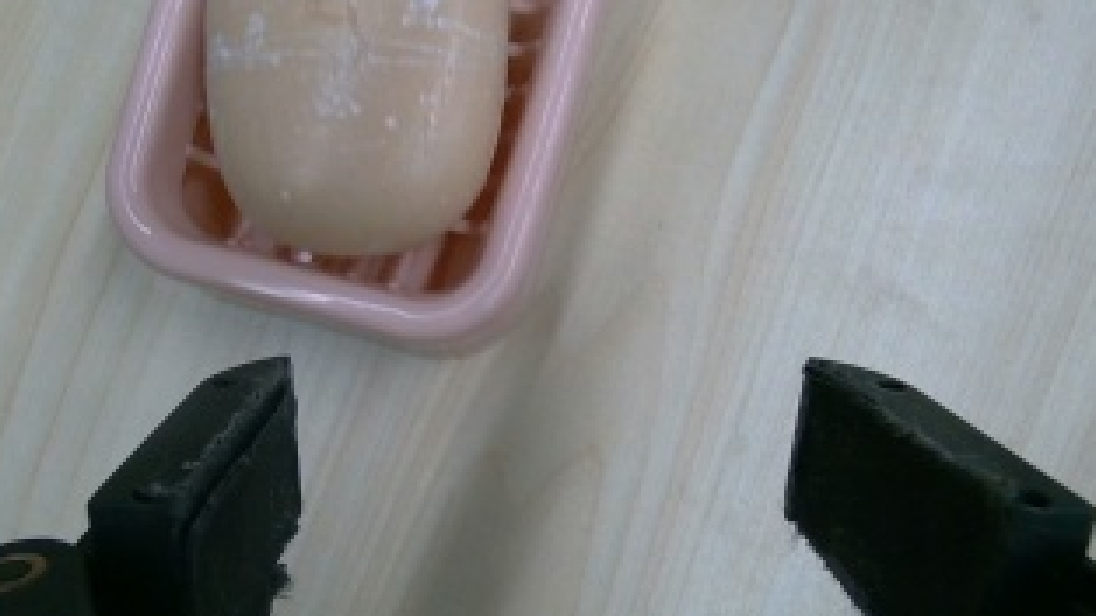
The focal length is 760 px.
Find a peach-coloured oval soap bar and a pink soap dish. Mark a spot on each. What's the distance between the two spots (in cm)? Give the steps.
Peach-coloured oval soap bar: at (351, 22), depth ≈ 13.3 cm
Pink soap dish: at (432, 299), depth ≈ 14.2 cm
Offset across the image ≈ 5.0 cm
Depth offset = 14.2 − 13.3 = 0.9 cm
Total distance = √(offset across the image² + depth offset²) = √(5.0² + 0.9²) = 5.1 cm
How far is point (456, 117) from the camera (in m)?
0.136
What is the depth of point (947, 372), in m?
0.167
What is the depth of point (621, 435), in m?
0.171
